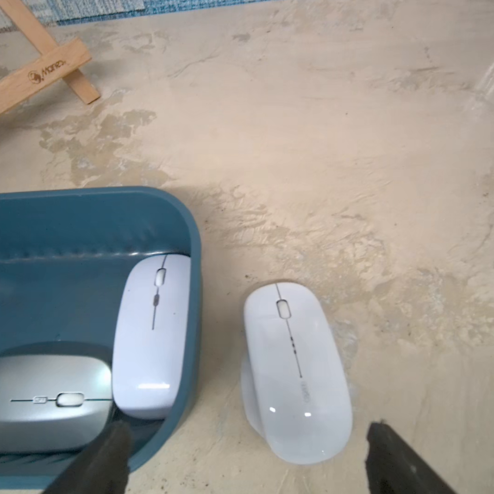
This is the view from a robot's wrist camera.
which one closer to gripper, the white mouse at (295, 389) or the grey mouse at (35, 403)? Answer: the white mouse
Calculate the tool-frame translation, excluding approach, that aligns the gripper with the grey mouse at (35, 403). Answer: left: 137 mm and down: 74 mm
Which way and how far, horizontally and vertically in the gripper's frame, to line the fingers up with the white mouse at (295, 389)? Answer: right: 27 mm and down: 58 mm
